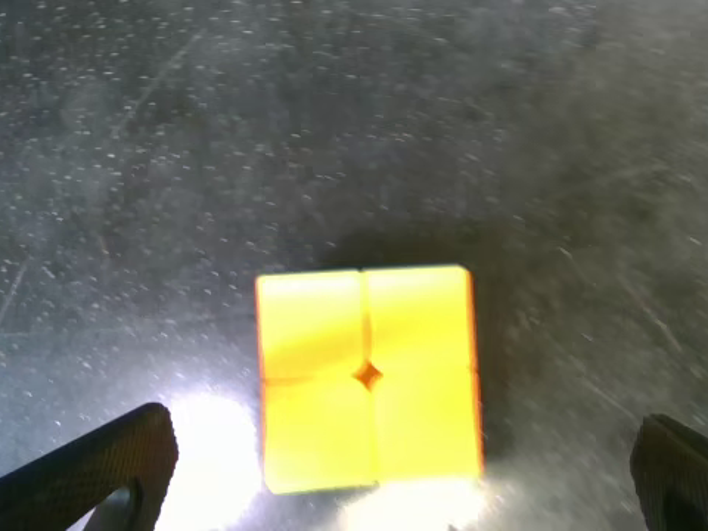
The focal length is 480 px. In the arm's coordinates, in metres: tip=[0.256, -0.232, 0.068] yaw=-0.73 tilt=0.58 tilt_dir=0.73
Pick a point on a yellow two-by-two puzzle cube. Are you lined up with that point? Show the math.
Yellow two-by-two puzzle cube: at (368, 375)
Spot straight below the gripper: (401, 405)
Gap right in the image ≈ -0.009 m
Gap up in the image ≈ 0.007 m
Image right, in the arm's axes = (cos(yaw), sin(yaw)) = (cos(-0.73), sin(-0.73)) = (0.745, -0.667)
Image up, in the arm's axes = (-sin(yaw), cos(yaw)) = (0.667, 0.745)
Move = gap right × image right + gap up × image up = -0.009 × (0.745, -0.667) + 0.007 × (0.667, 0.745) = (-0.002, 0.011) m
Goal = tip + move = (0.256, -0.232) + (-0.002, 0.011) = (0.254, -0.221) m
Length of the move = √((-0.002)² + 0.011²) = 0.011 m
Lined up (within 0.02 m)? 0.011 < 0.02, so yes
